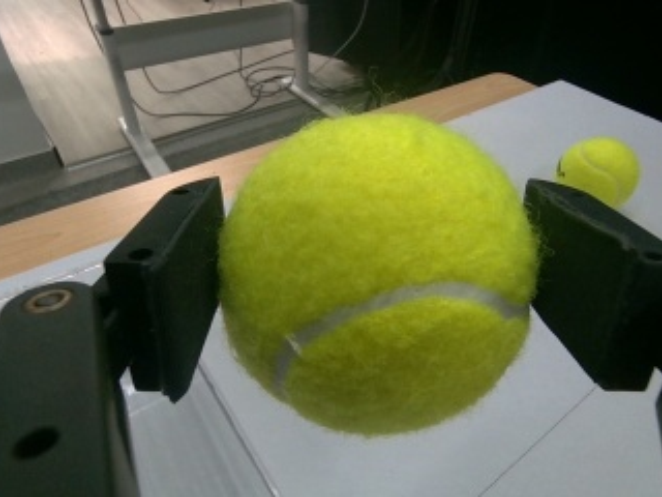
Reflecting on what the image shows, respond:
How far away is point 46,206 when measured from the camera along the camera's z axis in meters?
1.470

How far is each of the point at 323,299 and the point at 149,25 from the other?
69.37 inches

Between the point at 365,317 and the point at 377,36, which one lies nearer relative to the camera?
the point at 365,317

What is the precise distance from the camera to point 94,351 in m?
0.063

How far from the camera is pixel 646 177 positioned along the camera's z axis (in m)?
0.454

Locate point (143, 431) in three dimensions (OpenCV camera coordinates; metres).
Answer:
(-0.102, 0.100, 0.247)

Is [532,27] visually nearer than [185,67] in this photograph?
Yes

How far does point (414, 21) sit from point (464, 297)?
1861 mm

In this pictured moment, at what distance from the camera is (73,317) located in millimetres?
69

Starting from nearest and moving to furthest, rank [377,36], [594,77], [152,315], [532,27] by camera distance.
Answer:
[152,315] < [594,77] < [532,27] < [377,36]

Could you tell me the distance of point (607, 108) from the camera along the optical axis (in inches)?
22.55

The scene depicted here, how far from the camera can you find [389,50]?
1859 mm

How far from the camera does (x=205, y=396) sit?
26.3 centimetres

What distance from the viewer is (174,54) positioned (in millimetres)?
1653

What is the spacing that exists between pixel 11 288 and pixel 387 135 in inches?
13.43

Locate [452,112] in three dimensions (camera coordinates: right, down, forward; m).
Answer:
(0.161, -0.180, 0.593)

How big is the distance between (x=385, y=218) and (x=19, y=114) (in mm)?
1796
